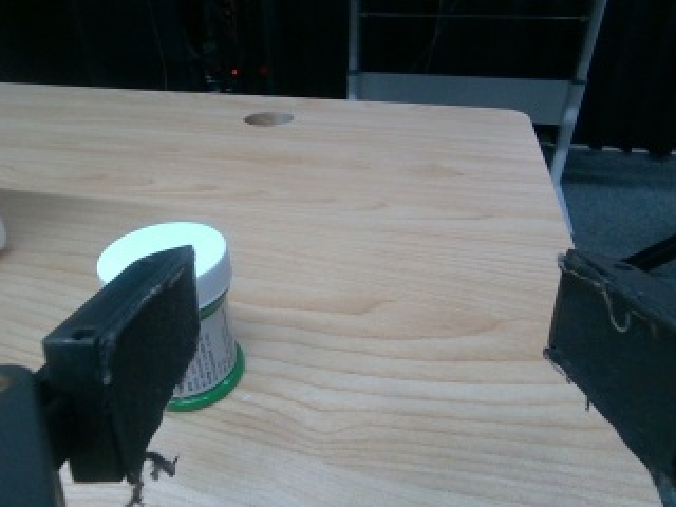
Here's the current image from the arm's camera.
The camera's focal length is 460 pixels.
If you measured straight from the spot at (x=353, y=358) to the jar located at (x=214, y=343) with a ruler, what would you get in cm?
5.5 cm
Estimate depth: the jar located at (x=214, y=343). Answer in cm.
15.3 cm
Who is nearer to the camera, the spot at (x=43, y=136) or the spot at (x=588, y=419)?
the spot at (x=588, y=419)
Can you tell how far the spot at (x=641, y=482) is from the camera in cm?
13.6 cm
